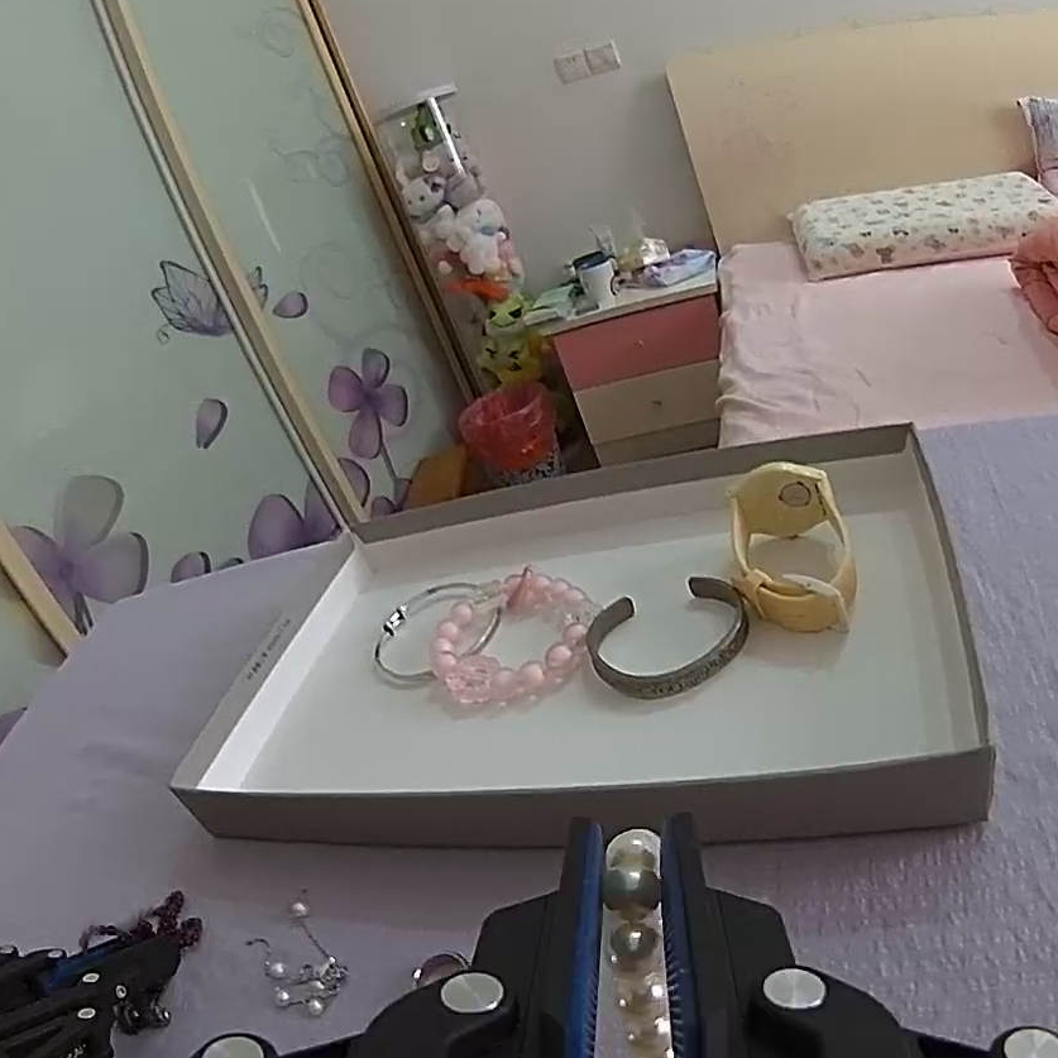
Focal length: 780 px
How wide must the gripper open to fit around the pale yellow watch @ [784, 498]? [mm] ~54 millimeters
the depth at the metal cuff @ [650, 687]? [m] ~0.300 meters
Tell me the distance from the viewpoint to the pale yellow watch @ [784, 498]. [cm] ~33.6 centimeters
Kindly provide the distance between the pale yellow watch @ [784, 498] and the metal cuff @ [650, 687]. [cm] ~10.7 centimeters
